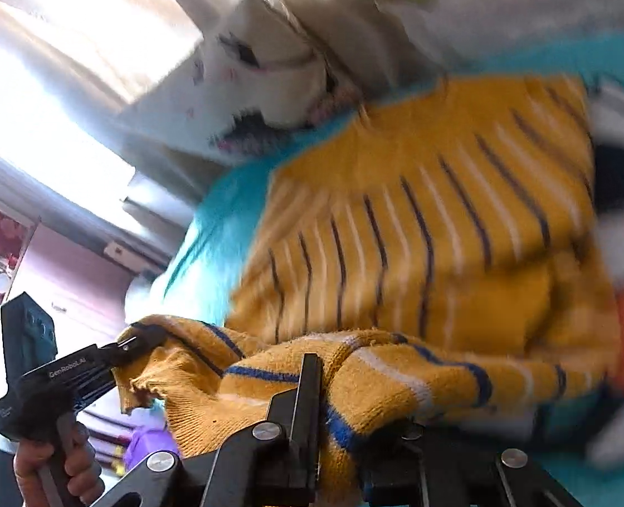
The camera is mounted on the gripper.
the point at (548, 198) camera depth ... 0.192 m
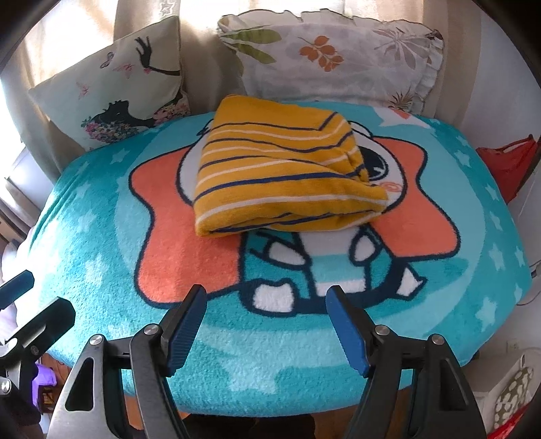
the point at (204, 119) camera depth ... 0.367 m
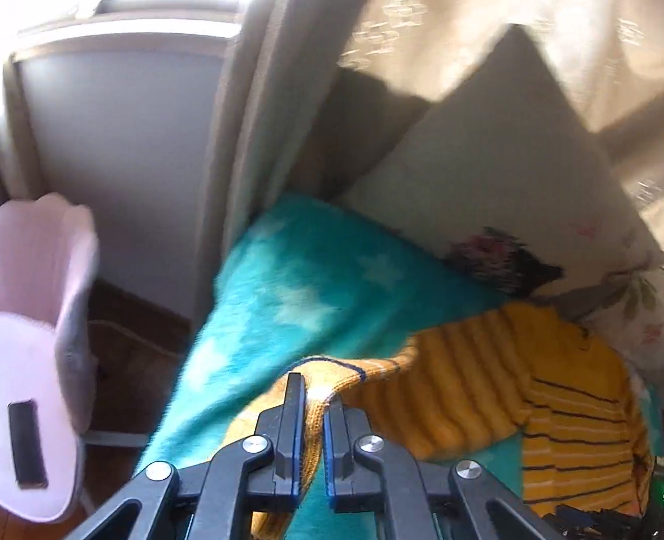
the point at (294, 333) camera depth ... 0.260 m
